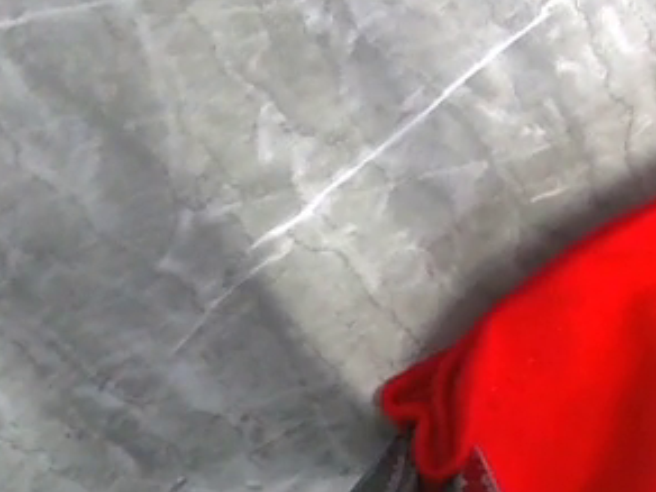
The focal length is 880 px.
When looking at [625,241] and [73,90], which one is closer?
[73,90]

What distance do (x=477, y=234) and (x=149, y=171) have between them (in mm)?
51

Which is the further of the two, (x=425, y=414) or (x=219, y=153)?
(x=425, y=414)

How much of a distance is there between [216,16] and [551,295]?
0.070 metres

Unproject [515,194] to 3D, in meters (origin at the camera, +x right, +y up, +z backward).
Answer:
(0.030, 0.008, -0.139)

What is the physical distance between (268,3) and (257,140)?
0.017m

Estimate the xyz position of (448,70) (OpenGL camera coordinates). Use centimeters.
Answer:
(1.7, 2.5, -12.7)

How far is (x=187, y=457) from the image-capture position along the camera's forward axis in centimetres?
13.4

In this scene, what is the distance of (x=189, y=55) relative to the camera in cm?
11.4

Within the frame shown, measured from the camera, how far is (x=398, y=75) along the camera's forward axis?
124 mm

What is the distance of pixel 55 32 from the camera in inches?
4.25

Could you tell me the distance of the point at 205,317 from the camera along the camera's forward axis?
5.00 inches

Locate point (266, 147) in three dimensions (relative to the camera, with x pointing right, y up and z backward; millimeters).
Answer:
(-8, 13, -121)

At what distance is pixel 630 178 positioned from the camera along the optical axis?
0.479ft

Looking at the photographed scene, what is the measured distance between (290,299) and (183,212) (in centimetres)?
2.1

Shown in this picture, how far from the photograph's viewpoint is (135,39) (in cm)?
11.1

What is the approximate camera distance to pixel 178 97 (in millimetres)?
115

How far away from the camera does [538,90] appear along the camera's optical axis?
13.3 centimetres

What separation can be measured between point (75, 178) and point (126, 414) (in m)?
0.034

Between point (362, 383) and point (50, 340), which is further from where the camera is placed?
point (362, 383)
